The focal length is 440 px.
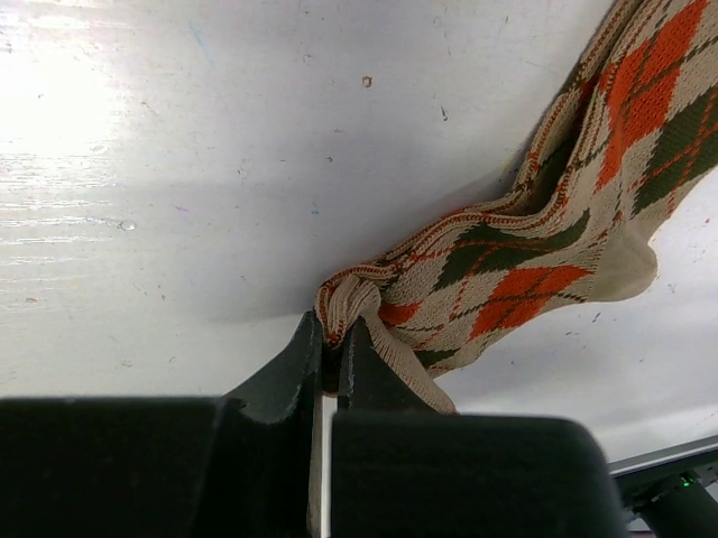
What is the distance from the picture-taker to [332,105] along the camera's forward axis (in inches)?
4.49

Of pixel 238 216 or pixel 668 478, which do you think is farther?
pixel 668 478

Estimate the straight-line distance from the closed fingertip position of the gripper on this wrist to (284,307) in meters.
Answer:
0.020

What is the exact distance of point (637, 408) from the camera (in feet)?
0.995

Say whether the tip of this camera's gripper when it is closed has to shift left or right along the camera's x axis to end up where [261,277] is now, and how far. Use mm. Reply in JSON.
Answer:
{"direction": "left", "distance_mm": 25}

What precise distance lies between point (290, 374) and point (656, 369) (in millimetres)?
274

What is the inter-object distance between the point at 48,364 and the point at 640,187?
0.207 m

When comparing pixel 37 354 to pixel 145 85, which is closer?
pixel 145 85

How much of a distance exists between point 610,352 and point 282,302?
19.2cm

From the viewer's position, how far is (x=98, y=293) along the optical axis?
0.128 metres

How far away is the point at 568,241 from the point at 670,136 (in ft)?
0.150

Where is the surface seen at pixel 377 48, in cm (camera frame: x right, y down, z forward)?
(0.5, -5.6, 10.9)

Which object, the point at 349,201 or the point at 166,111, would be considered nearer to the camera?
the point at 166,111

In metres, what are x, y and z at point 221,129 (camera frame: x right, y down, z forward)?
(-0.034, -0.036, 0.110)

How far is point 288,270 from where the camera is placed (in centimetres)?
14.3

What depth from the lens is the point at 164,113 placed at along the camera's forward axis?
10.4 cm

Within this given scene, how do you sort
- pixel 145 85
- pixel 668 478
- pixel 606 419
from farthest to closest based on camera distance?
pixel 668 478, pixel 606 419, pixel 145 85

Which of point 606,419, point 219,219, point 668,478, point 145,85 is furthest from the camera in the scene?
point 668,478

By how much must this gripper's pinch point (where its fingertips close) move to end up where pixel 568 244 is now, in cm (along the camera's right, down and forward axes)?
(8.0, -2.7, 0.5)

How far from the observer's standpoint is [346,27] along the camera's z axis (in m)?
0.104

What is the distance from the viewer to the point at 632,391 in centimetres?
28.3

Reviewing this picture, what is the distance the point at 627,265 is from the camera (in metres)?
0.170

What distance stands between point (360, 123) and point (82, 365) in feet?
0.387

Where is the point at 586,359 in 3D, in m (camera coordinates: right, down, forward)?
(0.125, 0.048, 0.237)

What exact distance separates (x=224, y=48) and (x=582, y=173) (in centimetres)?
10.8

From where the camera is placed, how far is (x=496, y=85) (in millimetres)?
124

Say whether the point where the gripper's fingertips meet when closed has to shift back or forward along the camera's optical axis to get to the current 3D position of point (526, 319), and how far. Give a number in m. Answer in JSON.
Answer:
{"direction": "forward", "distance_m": 0.031}
